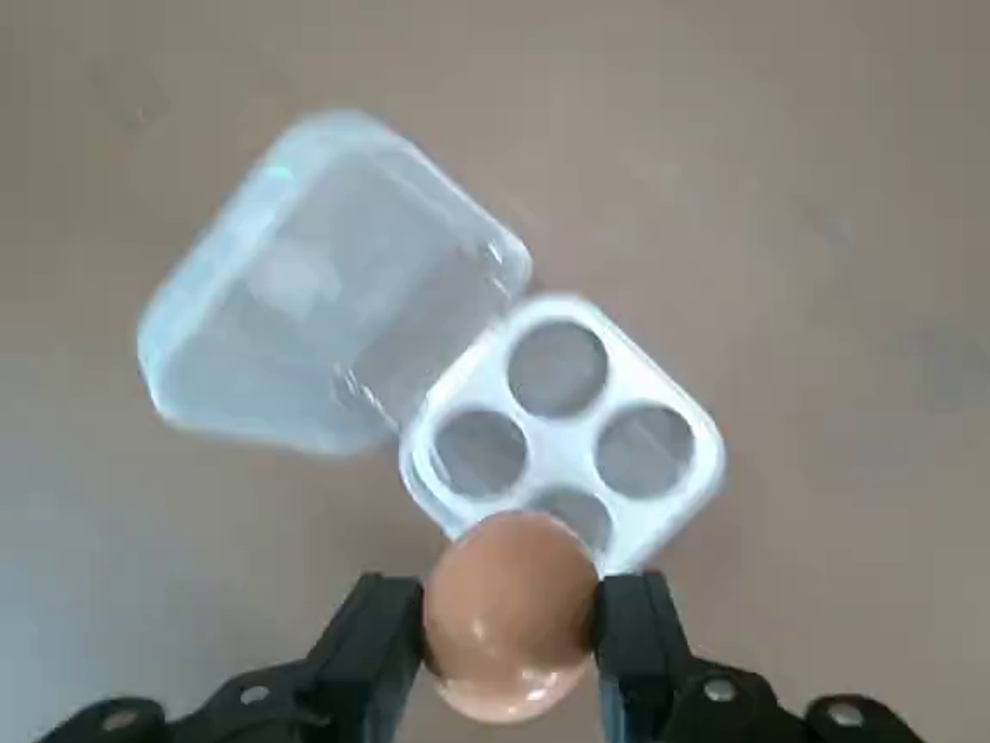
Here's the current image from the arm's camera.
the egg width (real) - 3 cm
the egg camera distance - 13 cm
